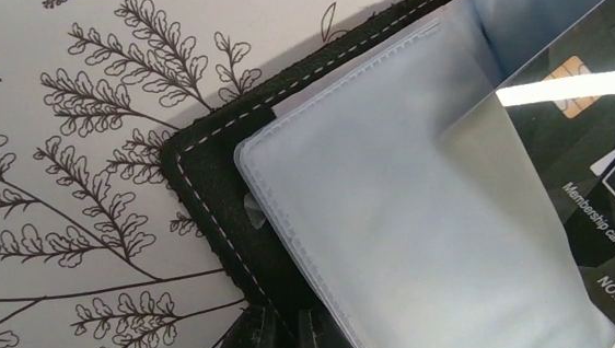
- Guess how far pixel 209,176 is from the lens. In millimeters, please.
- Pixel 209,176 is at a depth of 90 millimeters.
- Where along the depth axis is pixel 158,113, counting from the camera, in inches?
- From the viewpoint of this photo, pixel 158,113 is 3.5 inches away.
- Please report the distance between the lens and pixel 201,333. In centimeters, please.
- Measured from the camera, pixel 201,333 is 9.4 centimeters away.
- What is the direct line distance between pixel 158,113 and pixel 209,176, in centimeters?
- In the real scene, pixel 158,113 and pixel 209,176 are separated by 1.5 centimeters, point to point.
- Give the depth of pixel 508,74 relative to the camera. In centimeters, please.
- Pixel 508,74 appears at a camera distance of 10.9 centimeters.
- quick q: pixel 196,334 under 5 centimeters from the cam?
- no
